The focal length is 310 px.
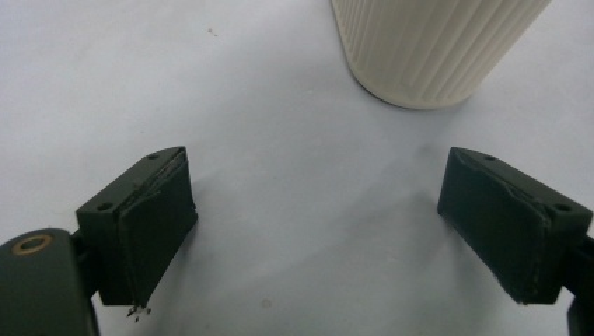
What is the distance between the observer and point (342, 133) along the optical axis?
116 mm

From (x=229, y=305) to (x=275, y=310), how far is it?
14 millimetres

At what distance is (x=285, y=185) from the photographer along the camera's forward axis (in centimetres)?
10.7

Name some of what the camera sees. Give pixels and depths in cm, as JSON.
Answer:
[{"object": "cream ribbed bottle", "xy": [436, 48], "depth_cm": 9.4}]

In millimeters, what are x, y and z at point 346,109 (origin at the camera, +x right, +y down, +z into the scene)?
(20, -23, 120)

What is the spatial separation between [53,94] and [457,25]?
0.15 m

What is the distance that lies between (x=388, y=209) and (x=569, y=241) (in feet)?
0.16

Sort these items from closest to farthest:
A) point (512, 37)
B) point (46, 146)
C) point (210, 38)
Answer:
point (512, 37) < point (46, 146) < point (210, 38)

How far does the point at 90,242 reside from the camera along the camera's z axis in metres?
0.06

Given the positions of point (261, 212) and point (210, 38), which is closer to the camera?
point (261, 212)

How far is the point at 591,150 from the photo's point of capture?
0.372 ft

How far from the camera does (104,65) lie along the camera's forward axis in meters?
0.13

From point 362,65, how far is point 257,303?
0.304ft

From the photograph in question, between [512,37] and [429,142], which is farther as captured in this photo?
[429,142]

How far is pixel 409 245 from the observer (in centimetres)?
10.0

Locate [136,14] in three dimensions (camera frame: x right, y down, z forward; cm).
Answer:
(-7.5, -7.2, 14.0)

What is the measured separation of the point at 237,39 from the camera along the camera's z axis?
134 mm

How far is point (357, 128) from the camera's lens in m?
0.12
